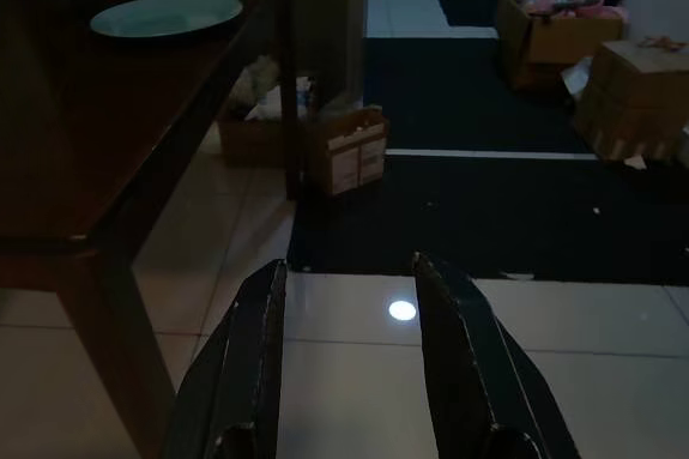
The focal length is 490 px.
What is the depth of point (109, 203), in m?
0.361
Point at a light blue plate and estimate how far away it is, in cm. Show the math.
Pixel: (159, 16)
Edge pixels: (90, 25), (242, 6)
Span in the image = sqrt((242 - 90)**2 + (25 - 6)**2) = 153 px
Physical span ~ 21.5 cm
Depth = focal length * physical span / span in the image = 490 * 21.5 / 153 = 68.9 cm
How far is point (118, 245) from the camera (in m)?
0.369
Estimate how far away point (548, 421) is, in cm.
6.7
